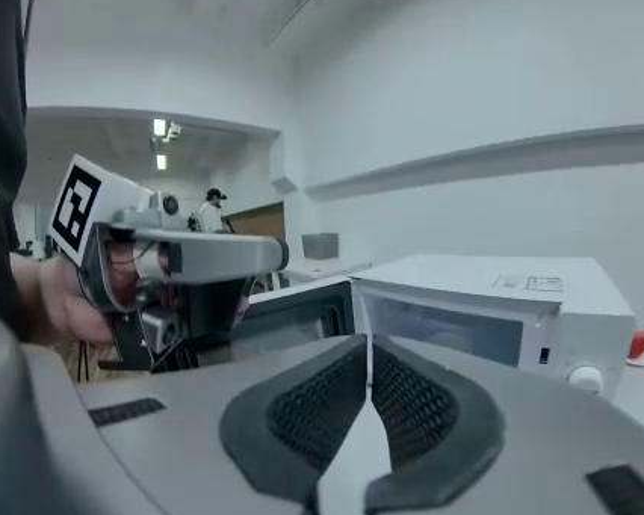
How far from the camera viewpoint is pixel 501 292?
23.1 cm

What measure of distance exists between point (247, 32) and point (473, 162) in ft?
8.499

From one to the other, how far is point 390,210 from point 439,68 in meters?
1.067

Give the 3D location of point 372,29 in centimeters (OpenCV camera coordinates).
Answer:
(30.5, -183.6, 128.4)

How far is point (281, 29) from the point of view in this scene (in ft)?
5.356

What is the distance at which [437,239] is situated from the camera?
139.9cm

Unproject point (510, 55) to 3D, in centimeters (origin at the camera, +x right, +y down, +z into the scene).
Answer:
(93.6, -106.8, 64.8)

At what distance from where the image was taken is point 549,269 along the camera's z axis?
0.257 m

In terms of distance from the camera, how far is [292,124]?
7.310 feet

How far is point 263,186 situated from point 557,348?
3.559 m

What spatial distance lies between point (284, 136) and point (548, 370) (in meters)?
2.555

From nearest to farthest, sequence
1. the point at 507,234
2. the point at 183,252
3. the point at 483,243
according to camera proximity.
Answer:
the point at 183,252 → the point at 507,234 → the point at 483,243

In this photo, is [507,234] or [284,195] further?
[284,195]

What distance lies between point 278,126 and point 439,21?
1781 mm

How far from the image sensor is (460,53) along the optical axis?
857 millimetres

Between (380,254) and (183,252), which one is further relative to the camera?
(380,254)

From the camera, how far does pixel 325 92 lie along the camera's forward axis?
1.841m

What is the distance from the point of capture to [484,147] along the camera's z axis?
92.7 centimetres

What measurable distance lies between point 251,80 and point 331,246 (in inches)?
74.21

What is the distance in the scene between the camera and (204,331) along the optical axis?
0.194m

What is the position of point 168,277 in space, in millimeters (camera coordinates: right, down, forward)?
(-95, 14, 135)

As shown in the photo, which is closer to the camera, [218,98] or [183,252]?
[183,252]

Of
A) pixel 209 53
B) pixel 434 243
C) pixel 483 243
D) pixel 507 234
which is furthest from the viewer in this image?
pixel 209 53
